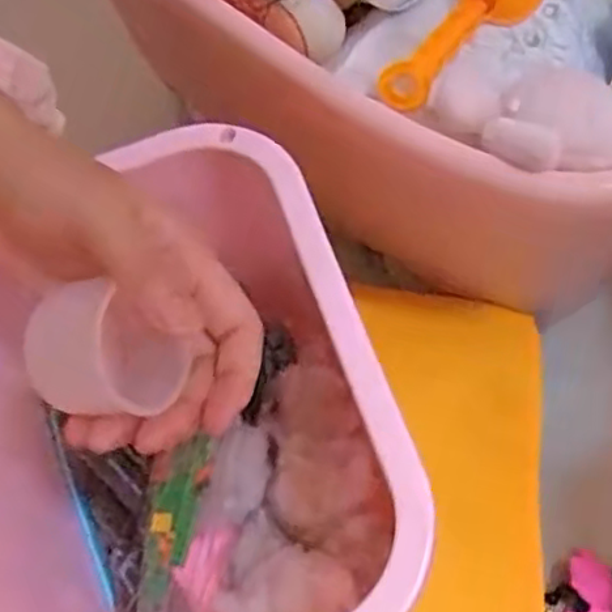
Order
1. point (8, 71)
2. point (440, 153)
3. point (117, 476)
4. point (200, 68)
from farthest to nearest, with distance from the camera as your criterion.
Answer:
point (200, 68) > point (117, 476) > point (440, 153) > point (8, 71)

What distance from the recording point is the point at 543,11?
1.422 ft

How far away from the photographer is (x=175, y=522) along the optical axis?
1.298ft

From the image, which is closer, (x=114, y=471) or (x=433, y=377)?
(x=114, y=471)

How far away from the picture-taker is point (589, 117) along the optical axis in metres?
0.371

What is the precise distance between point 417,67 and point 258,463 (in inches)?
8.84

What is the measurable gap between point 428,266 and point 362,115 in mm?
154

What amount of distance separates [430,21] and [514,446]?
26.5 cm

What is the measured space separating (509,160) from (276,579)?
0.219 meters

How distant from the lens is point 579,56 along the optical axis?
0.420 meters

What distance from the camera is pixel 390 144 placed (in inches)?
16.05

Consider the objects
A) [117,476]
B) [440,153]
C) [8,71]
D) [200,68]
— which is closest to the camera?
[8,71]

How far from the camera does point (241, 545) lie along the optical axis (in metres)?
0.402

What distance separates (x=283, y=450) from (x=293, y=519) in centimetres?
3.5

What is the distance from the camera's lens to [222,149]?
1.205 feet

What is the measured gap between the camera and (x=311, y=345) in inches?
16.76

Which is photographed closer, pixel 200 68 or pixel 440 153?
pixel 440 153

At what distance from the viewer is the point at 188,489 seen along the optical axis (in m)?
0.396

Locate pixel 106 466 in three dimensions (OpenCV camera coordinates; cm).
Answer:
(-9.8, 8.0, 43.2)

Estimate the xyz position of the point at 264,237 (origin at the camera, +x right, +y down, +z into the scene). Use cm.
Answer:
(-1.8, -3.2, 37.0)

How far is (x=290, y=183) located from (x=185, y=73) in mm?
187

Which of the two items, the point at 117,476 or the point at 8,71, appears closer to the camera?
the point at 8,71

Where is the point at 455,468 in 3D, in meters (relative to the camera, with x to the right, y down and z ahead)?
(0.096, 0.104, 0.510)
